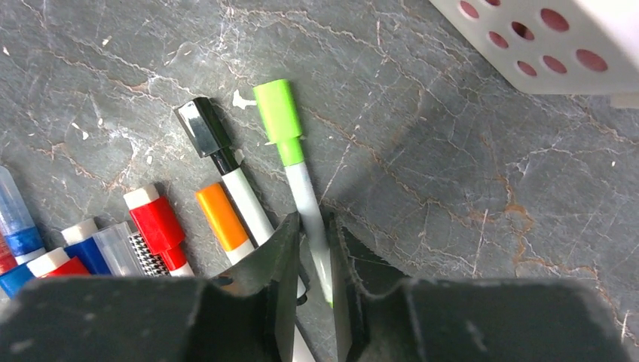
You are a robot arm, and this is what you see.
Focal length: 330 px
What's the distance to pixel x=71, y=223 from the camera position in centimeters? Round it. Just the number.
16

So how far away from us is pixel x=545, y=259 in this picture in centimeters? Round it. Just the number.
15

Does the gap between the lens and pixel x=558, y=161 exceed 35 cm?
No.

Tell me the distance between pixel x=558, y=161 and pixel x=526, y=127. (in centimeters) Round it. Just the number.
2

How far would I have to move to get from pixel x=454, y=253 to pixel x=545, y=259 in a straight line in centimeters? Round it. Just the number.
4

